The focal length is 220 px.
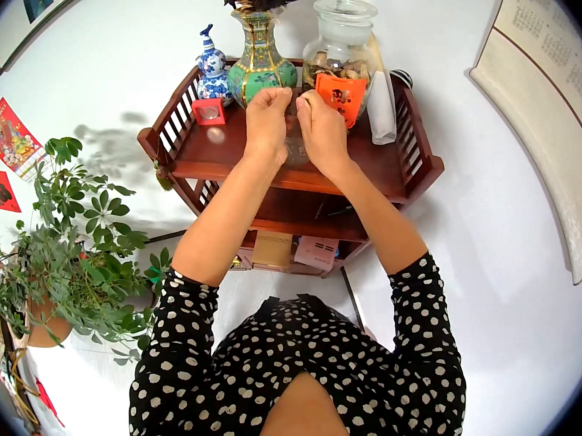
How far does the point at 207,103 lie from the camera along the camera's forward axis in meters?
0.43

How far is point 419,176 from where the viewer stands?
353 mm

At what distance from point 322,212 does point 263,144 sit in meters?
0.46

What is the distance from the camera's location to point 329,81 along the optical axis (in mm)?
345

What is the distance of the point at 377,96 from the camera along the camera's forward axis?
40.9cm

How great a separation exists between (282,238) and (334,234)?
0.30 meters

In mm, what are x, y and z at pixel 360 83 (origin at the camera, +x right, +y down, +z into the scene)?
(135, -255, 355)

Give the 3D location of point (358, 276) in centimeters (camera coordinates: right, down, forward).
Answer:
(42.5, 37.0, 132.4)

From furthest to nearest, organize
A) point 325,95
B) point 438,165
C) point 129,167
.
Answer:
point 129,167 > point 325,95 > point 438,165

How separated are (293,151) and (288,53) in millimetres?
379

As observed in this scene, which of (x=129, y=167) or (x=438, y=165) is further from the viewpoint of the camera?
(x=129, y=167)

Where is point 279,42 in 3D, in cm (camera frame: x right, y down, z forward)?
(-2.9, -52.7, 51.9)

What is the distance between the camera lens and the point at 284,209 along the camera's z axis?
67.1 cm

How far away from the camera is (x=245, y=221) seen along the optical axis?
30.8 cm

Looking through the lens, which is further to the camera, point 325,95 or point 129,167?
point 129,167

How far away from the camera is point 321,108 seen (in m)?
0.28

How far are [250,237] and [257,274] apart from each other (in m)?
0.66

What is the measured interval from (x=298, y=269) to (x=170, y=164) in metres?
0.97

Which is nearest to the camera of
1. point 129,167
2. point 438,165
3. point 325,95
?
point 438,165

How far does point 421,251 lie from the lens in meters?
0.30

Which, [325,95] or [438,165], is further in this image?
[325,95]

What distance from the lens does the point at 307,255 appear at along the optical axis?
81.0 cm

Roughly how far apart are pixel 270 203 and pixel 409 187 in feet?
1.34
